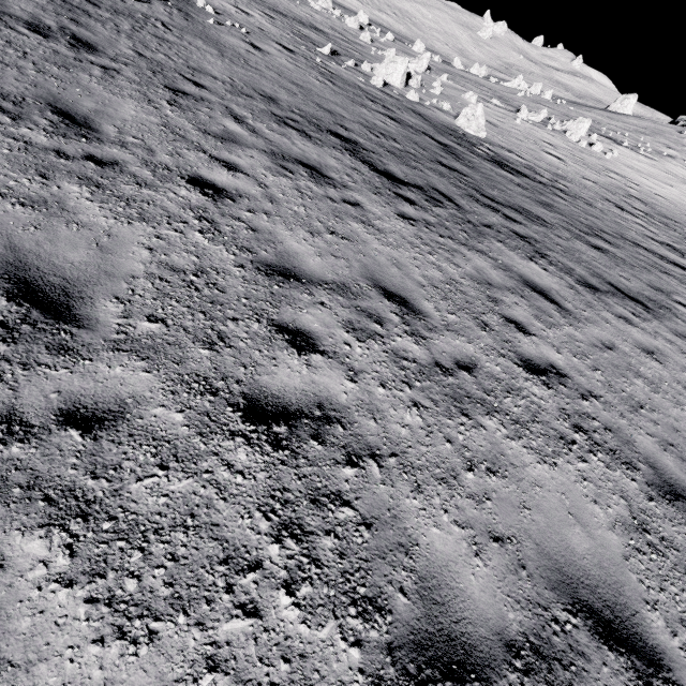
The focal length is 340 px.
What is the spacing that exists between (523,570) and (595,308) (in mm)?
7002

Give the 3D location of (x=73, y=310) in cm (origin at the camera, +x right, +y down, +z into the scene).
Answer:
(-246, -30, 312)

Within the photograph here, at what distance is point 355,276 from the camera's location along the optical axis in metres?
5.16

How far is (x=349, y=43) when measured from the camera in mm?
25297

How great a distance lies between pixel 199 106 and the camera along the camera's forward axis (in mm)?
7445

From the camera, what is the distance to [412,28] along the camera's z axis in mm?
67625

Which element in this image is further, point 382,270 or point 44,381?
point 382,270

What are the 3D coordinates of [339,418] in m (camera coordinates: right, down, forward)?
(-0.04, 0.74, 3.36)

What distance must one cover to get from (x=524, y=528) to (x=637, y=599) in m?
1.18

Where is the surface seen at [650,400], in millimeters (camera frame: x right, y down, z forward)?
(5218, 974, 5828)

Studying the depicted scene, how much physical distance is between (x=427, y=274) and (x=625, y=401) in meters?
3.78

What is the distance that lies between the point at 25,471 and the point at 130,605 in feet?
3.63

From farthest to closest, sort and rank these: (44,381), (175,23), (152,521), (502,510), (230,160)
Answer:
1. (175,23)
2. (230,160)
3. (502,510)
4. (44,381)
5. (152,521)

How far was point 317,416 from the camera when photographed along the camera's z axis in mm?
3289

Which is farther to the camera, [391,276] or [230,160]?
[230,160]

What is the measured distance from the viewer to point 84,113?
5547 millimetres

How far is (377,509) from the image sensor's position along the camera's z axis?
289 centimetres

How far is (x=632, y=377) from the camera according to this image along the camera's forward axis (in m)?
6.19

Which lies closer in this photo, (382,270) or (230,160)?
(382,270)

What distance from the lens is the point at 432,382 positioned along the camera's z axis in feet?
13.8

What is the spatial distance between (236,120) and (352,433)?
7.68m

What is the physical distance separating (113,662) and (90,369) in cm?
198

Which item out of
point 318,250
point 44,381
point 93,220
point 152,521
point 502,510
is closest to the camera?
point 152,521
